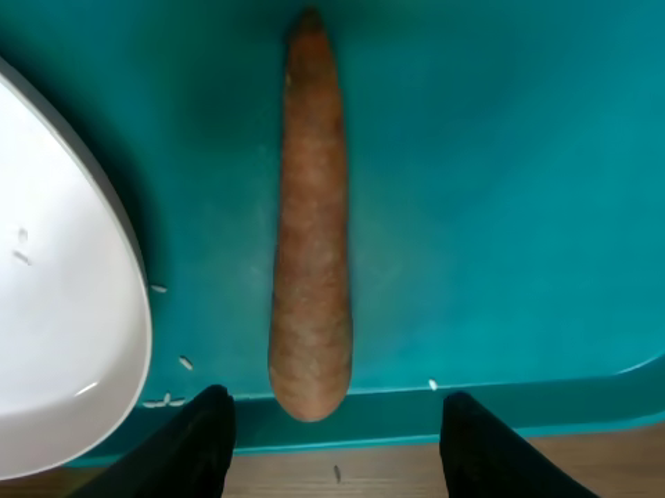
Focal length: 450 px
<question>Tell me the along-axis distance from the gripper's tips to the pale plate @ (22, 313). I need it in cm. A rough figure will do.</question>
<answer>~6 centimetres</answer>
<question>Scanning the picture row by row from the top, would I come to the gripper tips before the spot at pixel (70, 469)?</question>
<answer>Yes</answer>
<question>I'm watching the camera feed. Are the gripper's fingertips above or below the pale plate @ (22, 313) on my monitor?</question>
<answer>Below</answer>
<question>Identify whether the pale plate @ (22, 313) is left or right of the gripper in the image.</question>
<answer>Left</answer>
